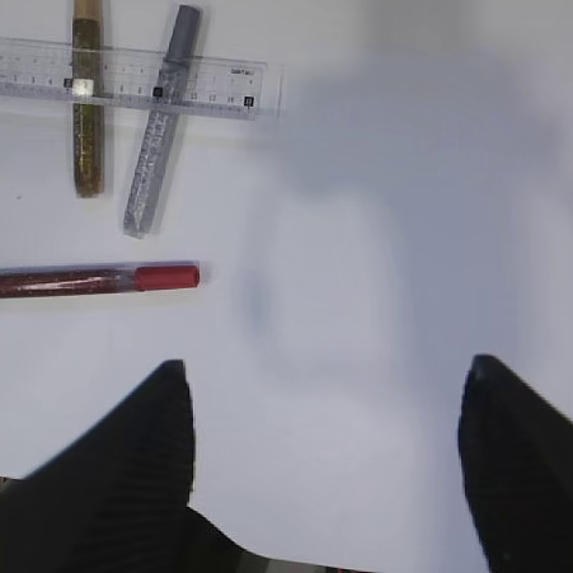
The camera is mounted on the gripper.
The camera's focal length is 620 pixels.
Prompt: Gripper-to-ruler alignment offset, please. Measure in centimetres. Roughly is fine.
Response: Left: 11 cm; up: 1 cm.

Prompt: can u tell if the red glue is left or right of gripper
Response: Left.

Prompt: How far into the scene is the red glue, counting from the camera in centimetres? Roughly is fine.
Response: 35 cm.

